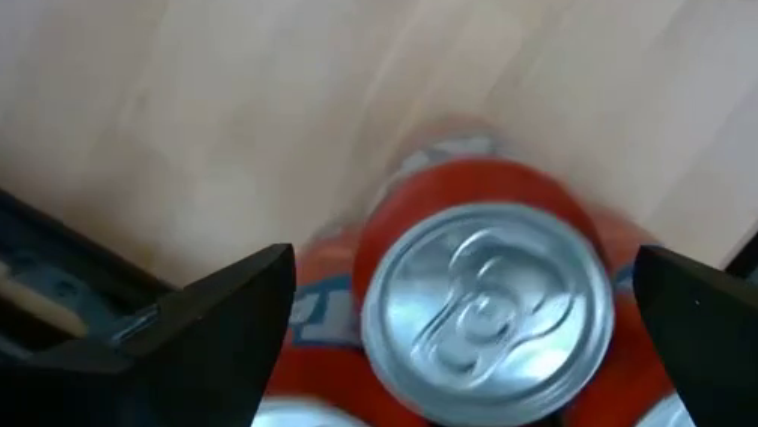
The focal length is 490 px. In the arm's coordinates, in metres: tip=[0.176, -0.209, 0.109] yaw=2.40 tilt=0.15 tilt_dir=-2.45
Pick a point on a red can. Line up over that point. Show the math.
Red can: pixel (483, 301)
Spot straight below the gripper: (447, 262)
Offset right in the image ≈ 0.008 m
Offset up in the image ≈ -0.010 m
Image right, in the arm's axes = (cos(yaw), sin(yaw)) = (cos(2.40), sin(2.40)) = (-0.737, 0.675)
Image up, in the arm's axes = (-sin(yaw), cos(yaw)) = (-0.675, -0.737)
Move = offset right · image right + offset up · image up = 0.008 · (-0.737, 0.675) + (-0.010) · (-0.675, -0.737) = (0.001, 0.013) m
Goal = tip + move = (0.176, -0.209) + (0.001, 0.013) = (0.177, -0.196) m
Length of the move = √(0.001² + 0.013²) = 0.013 m
Lined up to begin with (within 0.02 m)? 0.013 < 0.02, so yes
